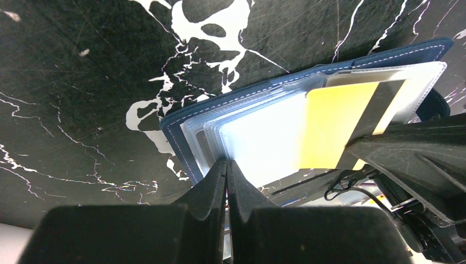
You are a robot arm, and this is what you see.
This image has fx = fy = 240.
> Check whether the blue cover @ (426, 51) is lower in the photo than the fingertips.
No.
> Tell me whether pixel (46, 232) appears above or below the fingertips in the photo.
Pixel (46, 232) appears below the fingertips in the photo.
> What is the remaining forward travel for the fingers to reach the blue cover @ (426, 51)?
Something like 3.7 cm.
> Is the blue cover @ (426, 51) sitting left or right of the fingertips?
I'd say right.
